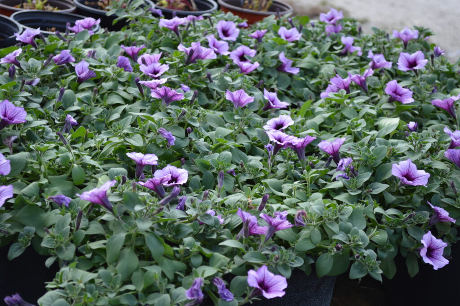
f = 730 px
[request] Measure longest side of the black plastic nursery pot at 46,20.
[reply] 0.7 ft
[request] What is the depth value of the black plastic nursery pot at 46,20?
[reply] 5.8 ft
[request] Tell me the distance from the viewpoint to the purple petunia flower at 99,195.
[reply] 2.9 ft
